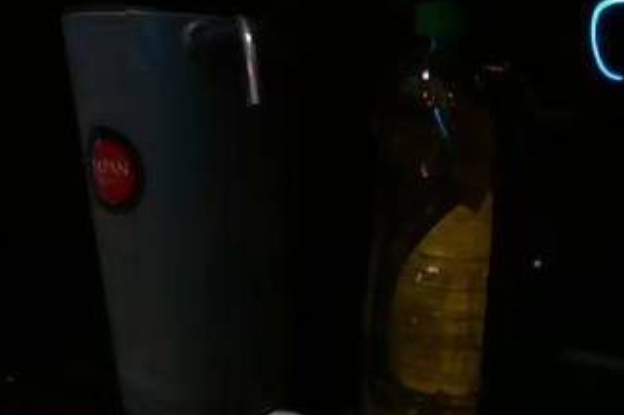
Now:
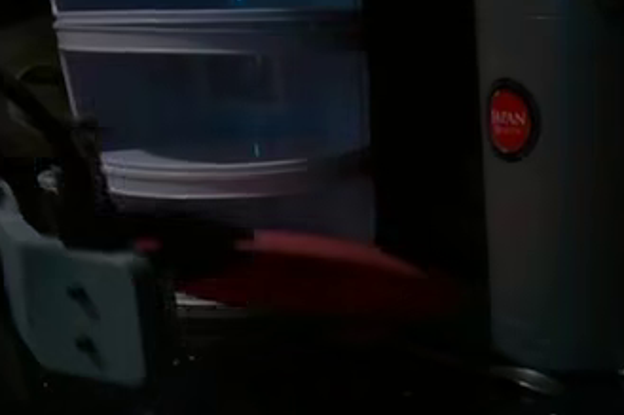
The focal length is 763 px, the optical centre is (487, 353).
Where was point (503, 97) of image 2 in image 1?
[104, 146]
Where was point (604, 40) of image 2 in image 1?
[206, 93]
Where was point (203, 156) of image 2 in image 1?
out of view
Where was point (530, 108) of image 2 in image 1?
[132, 159]
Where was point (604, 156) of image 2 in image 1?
[219, 207]
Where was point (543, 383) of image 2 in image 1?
out of view
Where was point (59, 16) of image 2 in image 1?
out of view
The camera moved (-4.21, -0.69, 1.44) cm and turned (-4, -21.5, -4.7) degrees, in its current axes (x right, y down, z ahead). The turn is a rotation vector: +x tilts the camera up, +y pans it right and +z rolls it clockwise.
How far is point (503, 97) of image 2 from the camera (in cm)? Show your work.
Same point in image 1: (104, 146)
Lens distortion: small
With the camera's turn undone = (104, 146) rotated by (4, 21.5, 4.7) degrees = (432, 94)
Disparity in x = 432 - 503 = -71 px
Pixels from centre = 432 - 487 = -55 px
Depth = (focal length · move right - pixels from centre · move ahead) / disparity = (763 · (-4.21) - (-55) · 1.44) / (-71) = (-3212.23 - (-79.2)) / (-71) = -3133.03 / (-71) = 44.1 cm
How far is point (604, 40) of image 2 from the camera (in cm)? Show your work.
Same point in image 1: (206, 93)
Lens distortion: small
With the camera's turn undone = (206, 93) rotated by (4, 21.5, 4.7) degrees = (524, 39)
Disparity in x = 524 - 604 = -80 px
Pixels from centre = 524 - 487 = 37 px
Depth = (focal length · move right - pixels from centre · move ahead) / disparity = (763 · (-4.21) - 37 · 1.44) / (-80) = (-3212.23 - 53.28) / (-80) = -3265.51 / (-80) = 40.8 cm
